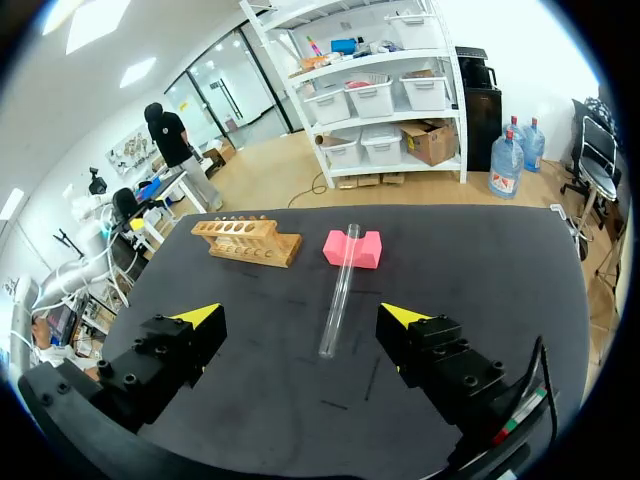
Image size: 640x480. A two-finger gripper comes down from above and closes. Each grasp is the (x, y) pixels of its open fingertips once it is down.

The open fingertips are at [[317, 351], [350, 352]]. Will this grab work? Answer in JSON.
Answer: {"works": false, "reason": "off_balance"}

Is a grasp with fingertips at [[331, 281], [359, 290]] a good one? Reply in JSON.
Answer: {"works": true}

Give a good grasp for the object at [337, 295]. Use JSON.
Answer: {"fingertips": [[331, 286], [385, 259]]}

